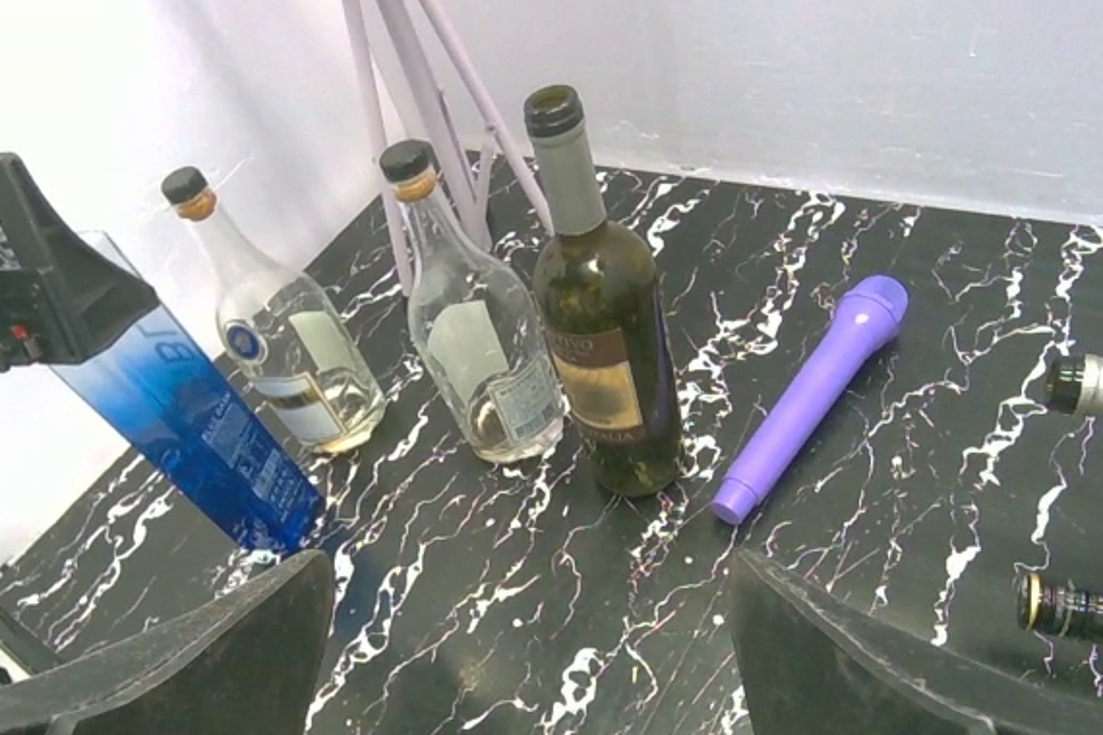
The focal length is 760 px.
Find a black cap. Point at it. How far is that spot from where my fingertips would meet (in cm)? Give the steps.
Where the fingertips would meet: pixel (527, 573), depth ≈ 14.9 cm
Black cap: pixel (554, 107), depth ≈ 35.6 cm
Forward = object depth - fingertip depth = 35.6 - 14.9 = 20.7 cm
Right of the fingertips ≈ 1.1 cm
Down from the fingertips ≈ -19.2 cm
Total distance = sqrt(forward^2 + right^2 + down^2) = sqrt(20.7^2 + 1.1^2 + (-19.2)^2) = 28.3 cm
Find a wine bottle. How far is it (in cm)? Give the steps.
Location: (596, 279)
Edges: (539, 305), (656, 276)
Size in the image = sqrt((656 - 539)^2 + (305 - 276)^2) = 121 px
True size ≈ 6.8 cm
Distance = focal length * true size / size in the image = 760 * 6.8 / 121 = 42.7 cm
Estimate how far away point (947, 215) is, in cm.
66.0
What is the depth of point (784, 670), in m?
0.118
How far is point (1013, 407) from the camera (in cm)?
53.1
